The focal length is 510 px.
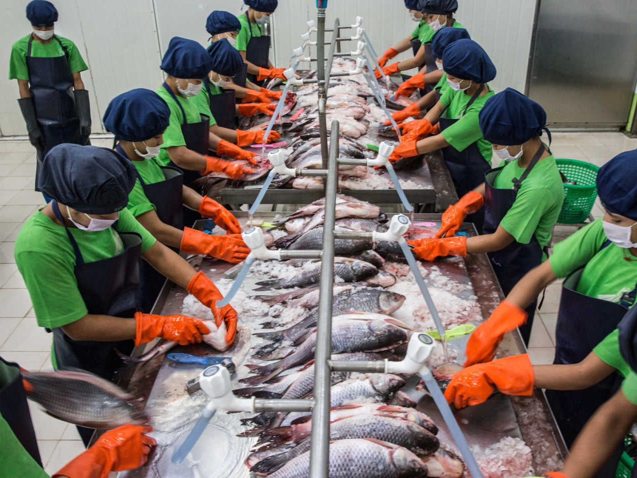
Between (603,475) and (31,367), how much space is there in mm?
3705

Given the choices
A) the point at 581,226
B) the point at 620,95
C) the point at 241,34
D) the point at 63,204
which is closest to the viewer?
the point at 63,204

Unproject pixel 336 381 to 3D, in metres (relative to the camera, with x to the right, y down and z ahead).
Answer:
(0.07, 0.54, 1.93)

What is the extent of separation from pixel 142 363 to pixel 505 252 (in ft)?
6.47

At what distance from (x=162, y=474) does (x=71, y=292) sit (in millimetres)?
805

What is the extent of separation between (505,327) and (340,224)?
1154mm

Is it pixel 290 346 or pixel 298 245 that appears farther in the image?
pixel 298 245

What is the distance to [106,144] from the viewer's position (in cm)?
780

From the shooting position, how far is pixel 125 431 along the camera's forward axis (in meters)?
1.81

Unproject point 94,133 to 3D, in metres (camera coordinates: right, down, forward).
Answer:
(-3.41, -1.61, 7.99)

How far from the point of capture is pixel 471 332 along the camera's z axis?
86.2 inches

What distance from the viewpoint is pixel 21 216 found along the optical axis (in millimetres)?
5889

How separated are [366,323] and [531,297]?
30.9 inches

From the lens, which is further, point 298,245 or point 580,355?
point 298,245

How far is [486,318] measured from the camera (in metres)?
2.41

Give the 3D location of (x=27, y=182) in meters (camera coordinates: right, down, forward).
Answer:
(-3.71, -0.72, 6.72)

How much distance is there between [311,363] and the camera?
2054 millimetres

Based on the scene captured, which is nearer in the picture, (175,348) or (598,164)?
(175,348)

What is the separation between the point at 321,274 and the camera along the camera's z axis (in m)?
1.62

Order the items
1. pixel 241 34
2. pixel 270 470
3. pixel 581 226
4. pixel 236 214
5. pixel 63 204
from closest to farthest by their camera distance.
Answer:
1. pixel 270 470
2. pixel 63 204
3. pixel 236 214
4. pixel 581 226
5. pixel 241 34

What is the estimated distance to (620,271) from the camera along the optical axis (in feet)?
6.25

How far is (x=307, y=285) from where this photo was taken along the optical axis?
263 centimetres

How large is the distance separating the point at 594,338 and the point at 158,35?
711 centimetres
